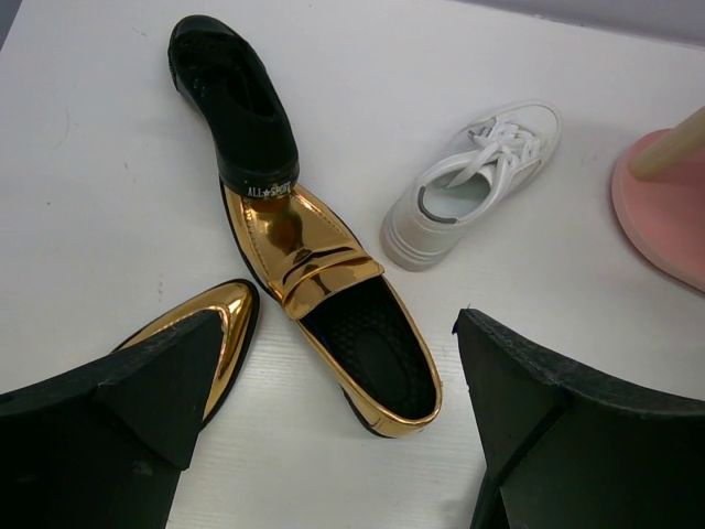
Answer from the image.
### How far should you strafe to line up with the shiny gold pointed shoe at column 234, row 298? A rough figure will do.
Left: 4 inches.

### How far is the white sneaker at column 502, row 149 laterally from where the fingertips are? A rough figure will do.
Right: 5 inches.

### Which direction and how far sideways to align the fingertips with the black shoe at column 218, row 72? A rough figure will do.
Left: 4 inches.

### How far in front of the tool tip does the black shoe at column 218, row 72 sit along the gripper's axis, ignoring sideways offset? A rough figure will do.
10 inches.

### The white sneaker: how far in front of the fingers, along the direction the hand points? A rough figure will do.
9 inches.

